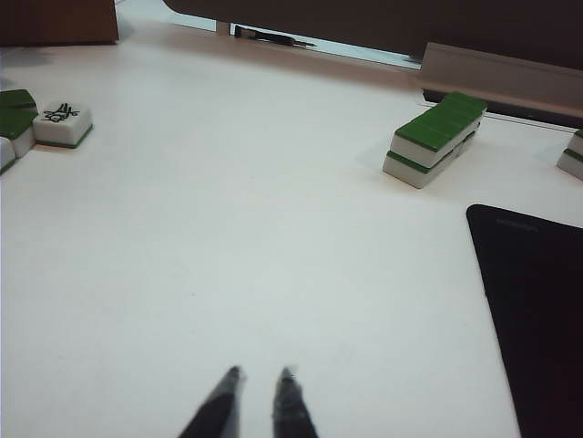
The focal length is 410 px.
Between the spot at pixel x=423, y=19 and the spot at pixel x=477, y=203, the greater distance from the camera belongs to the spot at pixel x=423, y=19.
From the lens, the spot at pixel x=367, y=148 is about 44.5 cm away.
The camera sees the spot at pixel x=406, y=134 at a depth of 38.3 cm.
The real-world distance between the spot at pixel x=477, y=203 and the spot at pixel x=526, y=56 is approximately 39.7 cm.
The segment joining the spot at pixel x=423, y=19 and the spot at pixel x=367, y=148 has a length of 31.3 cm.
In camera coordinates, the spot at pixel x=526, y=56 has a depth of 64.7 cm.
